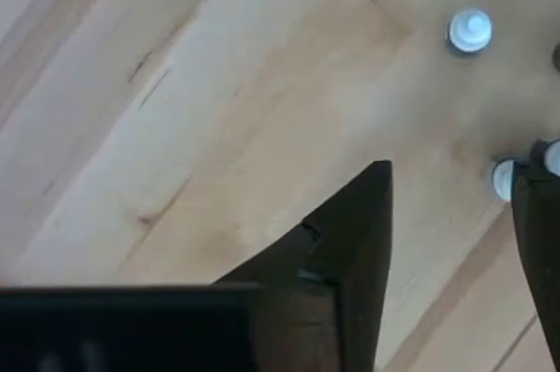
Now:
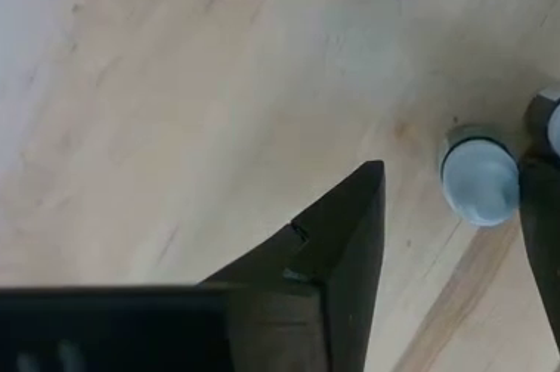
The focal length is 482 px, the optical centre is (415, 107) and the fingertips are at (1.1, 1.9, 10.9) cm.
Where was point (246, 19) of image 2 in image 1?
[373, 75]
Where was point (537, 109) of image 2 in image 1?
[537, 147]
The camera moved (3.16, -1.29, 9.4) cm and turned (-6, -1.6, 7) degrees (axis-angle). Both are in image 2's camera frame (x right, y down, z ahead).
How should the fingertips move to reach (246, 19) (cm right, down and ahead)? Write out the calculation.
In image 1: (373, 75)
Lens distortion: small
Corrected for the turn = (373, 75) rotated by (6, 1.6, -7) degrees = (379, 29)
Disparity in x = 379 - 246 = 133 px
Pixels from centre = 379 - 415 = -36 px
Depth = (focal length * move right - pixels from centre * move ahead) / disparity = (482 * 3.16 - (-36) * 9.4) / 133 = (1523.12 - (-338.4)) / 133 = 1861.52 / 133 = 14.0 cm
Right of the camera = (x - centre x) * depth / focal length = (246 - 415) * 14.0 / 482 = -4.9 cm
Down from the camera = (y - centre y) * depth / focal length = (19 - 107) * 14.0 / 482 = -2.6 cm
Offset = (right, down, depth) - fingertips = (-4.9, -2.6, 14.0) - (1.1, 1.9, 10.9) = (-6.0, -4.5, 3.1) cm
Between the fingers? no
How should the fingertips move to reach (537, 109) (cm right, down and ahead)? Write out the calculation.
In image 1: (537, 147)
Lens distortion: small
Corrected for the turn = (537, 147) rotated by (6, 1.6, -7) degrees = (552, 81)
Disparity in y = 81 - 109 = -28 px
Pixels from centre = 81 - 107 = -26 px
Depth = (focal length * move down - pixels from centre * move ahead) / disparity = (482 * (-1.29) - (-26) * 9.4) / (-28) = (-621.78 - (-244.4)) / (-28) = -377.38 / (-28) = 13.5 cm
Right of the camera = (x - centre x) * depth / focal length = (537 - 415) * 13.5 / 482 = 3.4 cm
Down from the camera = (y - centre y) * depth / focal length = (109 - 107) * 13.5 / 482 = 0.1 cm
Offset = (right, down, depth) - fingertips = (3.4, 0.1, 13.5) - (1.1, 1.9, 10.9) = (2.3, -1.8, 2.6) cm
Between the fingers? no
